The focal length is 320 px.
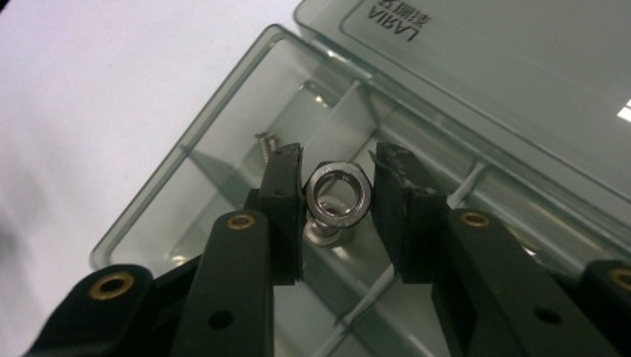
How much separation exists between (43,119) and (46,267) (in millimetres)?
114

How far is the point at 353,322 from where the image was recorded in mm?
128

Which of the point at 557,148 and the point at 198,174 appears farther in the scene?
the point at 198,174

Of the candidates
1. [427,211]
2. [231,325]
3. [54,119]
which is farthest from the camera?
[54,119]

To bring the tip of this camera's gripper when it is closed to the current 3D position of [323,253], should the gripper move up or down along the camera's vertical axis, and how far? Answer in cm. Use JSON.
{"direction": "down", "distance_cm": 2.7}

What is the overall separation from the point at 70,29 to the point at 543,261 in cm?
34.8

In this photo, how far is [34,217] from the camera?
0.736ft

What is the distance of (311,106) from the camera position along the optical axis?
6.44 inches

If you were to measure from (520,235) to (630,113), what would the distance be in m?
0.059

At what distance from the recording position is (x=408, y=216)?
0.076 metres

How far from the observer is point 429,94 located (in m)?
0.127

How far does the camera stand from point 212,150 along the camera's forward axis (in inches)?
5.91

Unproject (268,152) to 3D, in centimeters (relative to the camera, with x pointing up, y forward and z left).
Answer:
(1.3, 16.3, 2.3)

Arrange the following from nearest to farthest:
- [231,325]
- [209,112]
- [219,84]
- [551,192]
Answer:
[231,325] → [551,192] → [209,112] → [219,84]

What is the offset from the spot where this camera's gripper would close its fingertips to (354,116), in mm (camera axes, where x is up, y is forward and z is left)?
(30, 13, -7)

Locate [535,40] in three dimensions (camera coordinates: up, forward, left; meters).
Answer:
(0.057, 0.133, -0.091)

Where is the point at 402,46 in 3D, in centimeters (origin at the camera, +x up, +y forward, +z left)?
(5.4, 13.3, -3.6)

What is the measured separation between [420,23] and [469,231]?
0.102 meters

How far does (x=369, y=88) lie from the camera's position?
0.116m

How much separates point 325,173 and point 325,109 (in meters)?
0.072

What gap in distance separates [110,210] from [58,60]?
15.0 centimetres

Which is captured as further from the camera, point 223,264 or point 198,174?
point 198,174

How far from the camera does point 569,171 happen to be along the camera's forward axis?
116mm

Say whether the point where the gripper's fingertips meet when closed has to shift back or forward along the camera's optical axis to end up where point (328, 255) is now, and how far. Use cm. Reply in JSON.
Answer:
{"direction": "forward", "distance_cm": 3.2}

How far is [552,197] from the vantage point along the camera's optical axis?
0.115 metres

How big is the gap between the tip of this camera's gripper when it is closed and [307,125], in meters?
0.061

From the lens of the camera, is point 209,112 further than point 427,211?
Yes
